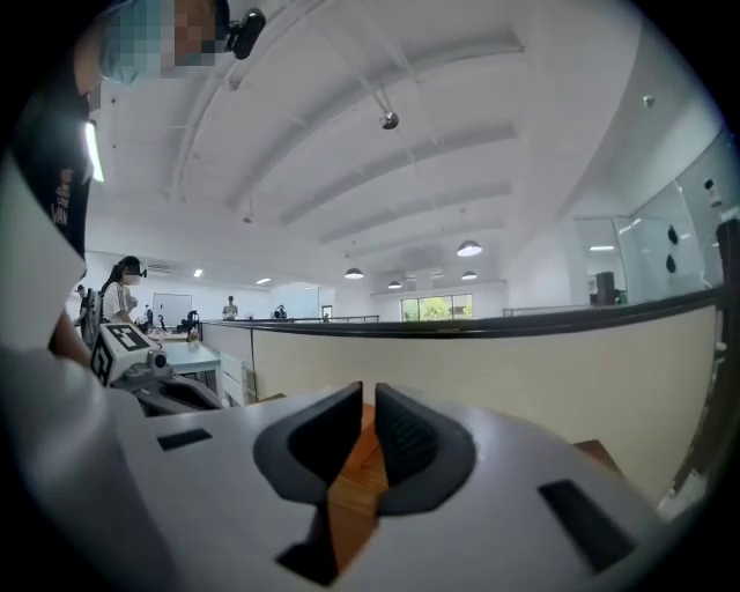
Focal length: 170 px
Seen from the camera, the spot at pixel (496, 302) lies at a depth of 4.27 m.
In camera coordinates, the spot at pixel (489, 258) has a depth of 4.49 m.
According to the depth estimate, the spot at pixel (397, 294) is 5.66 m from the camera.
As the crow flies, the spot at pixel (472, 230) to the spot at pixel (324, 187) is 3.79 m.
